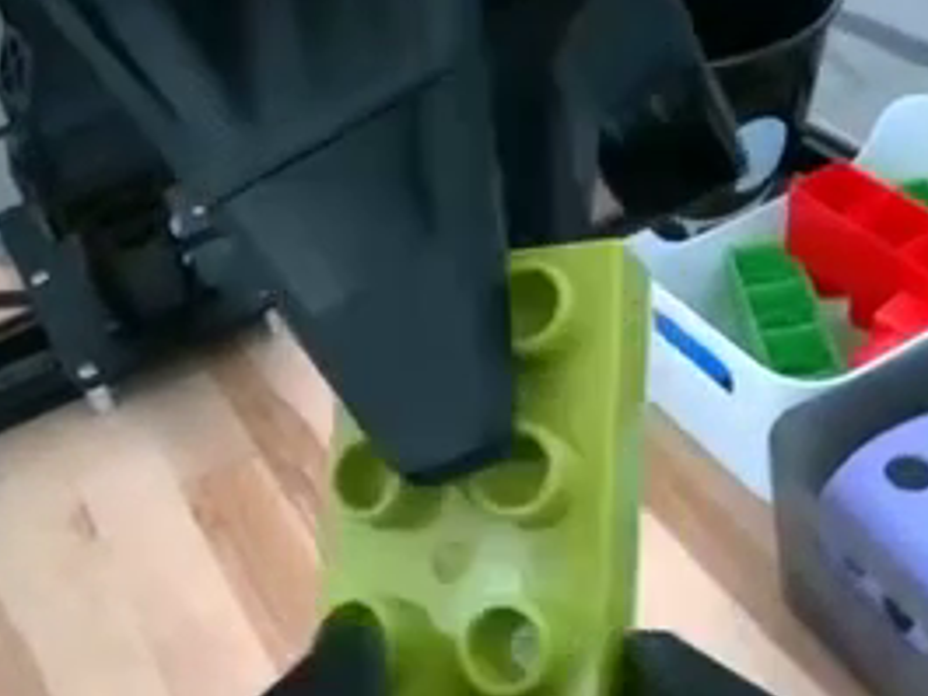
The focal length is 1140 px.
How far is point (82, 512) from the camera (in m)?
0.568
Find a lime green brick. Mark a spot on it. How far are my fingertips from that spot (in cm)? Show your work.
Where the fingertips would meet: pixel (512, 671), depth ≈ 10.9 cm
Lime green brick: pixel (488, 561), depth ≈ 10.5 cm
Ahead = object depth - fingertip depth = 10.5 - 10.9 = -0.4 cm
Right of the fingertips ≈ -0.3 cm
Down from the fingertips ≈ -1.1 cm
Distance = √(ahead² + right² + down²) = √((-0.4)² + (-0.3)² + (-1.1)²) = 1.2 cm
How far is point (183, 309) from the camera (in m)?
0.636
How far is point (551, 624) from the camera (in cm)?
10.0
